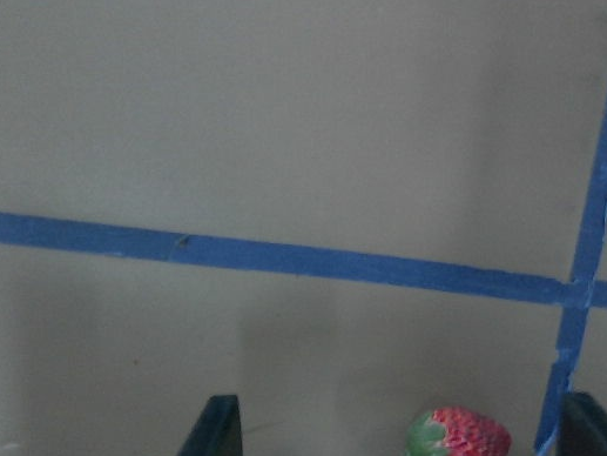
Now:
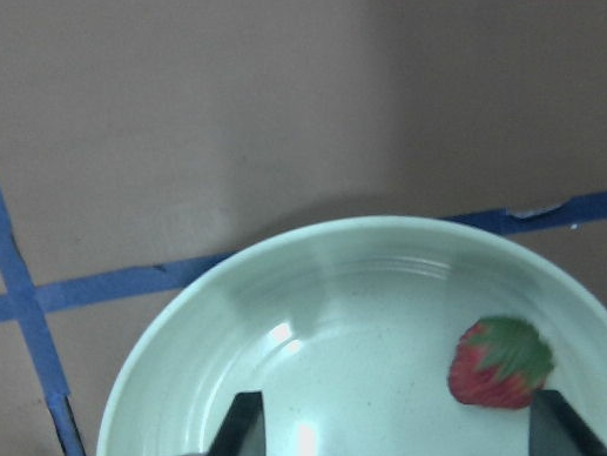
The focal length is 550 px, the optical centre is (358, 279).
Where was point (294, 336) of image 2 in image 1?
out of view
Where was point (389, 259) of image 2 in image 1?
out of view
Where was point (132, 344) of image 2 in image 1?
out of view
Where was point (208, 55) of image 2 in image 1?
out of view
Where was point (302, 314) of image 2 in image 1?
out of view
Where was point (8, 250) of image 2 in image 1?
out of view
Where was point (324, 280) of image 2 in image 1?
out of view
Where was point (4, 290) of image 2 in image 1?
out of view
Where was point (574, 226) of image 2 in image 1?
out of view
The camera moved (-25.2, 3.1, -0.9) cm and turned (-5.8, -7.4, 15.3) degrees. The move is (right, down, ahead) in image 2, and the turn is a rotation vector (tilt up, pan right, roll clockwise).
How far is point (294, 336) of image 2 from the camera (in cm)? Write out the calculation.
In image 1: out of view, so can't triangulate
Depth: about 19.3 cm
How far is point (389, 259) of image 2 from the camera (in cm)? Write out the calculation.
In image 1: out of view, so can't triangulate
Depth: about 17.9 cm
